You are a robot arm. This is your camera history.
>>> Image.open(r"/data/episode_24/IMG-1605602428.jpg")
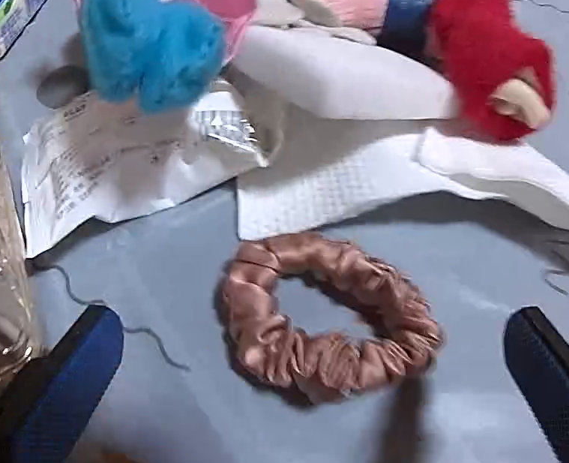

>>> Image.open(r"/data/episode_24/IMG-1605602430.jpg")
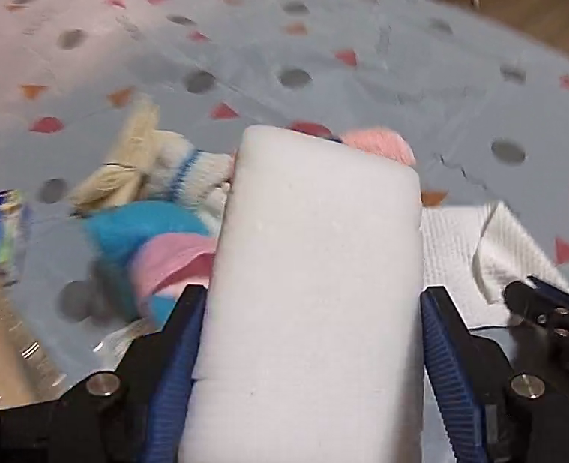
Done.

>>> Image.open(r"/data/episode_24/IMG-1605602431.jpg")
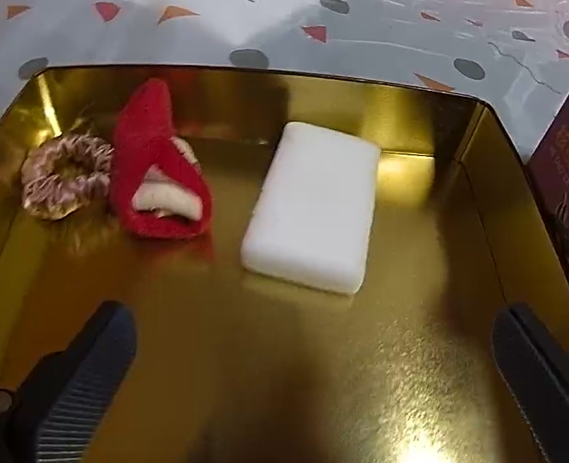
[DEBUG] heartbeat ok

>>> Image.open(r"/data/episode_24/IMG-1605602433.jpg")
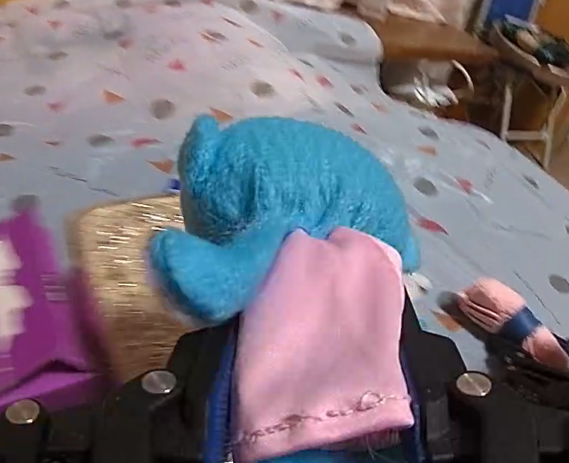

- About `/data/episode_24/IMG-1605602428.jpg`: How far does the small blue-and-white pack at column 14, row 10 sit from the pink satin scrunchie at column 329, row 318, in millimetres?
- roughly 250 mm
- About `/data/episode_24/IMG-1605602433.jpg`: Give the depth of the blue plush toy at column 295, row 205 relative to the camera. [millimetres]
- I'd say 121 mm.
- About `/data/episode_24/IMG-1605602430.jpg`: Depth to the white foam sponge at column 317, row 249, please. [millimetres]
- Approximately 124 mm.
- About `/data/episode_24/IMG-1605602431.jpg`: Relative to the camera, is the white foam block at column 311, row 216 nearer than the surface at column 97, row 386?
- No.
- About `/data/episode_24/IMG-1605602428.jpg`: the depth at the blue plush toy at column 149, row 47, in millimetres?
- I'd say 113 mm.
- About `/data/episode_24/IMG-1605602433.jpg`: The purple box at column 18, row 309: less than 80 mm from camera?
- No.
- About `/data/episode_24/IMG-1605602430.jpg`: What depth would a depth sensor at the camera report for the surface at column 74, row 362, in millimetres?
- Depth: 264 mm.
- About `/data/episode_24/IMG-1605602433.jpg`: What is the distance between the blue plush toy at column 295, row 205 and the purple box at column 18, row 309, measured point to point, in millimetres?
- I'd say 145 mm.
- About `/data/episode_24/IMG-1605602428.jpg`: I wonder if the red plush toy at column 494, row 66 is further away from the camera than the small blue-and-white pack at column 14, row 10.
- No.
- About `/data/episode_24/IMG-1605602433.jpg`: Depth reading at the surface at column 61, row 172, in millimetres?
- That's 467 mm.
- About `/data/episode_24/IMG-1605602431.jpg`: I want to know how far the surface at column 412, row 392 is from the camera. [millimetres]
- It's roughly 200 mm from the lens.
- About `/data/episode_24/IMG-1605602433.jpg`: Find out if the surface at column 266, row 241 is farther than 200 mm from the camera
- No.
